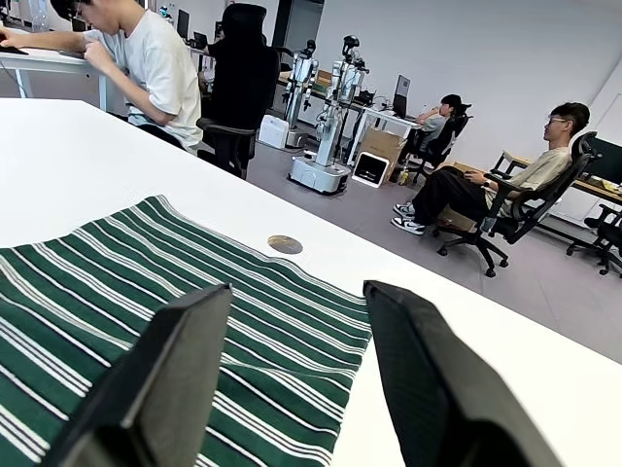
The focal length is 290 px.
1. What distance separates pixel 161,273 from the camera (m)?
about 0.289 metres
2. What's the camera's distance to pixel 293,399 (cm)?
about 21.5 centimetres
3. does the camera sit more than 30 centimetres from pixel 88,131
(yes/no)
yes
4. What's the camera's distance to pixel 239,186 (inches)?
about 20.2 inches
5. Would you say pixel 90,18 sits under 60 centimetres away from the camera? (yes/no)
no
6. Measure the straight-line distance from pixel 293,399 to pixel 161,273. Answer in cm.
about 17.5 centimetres
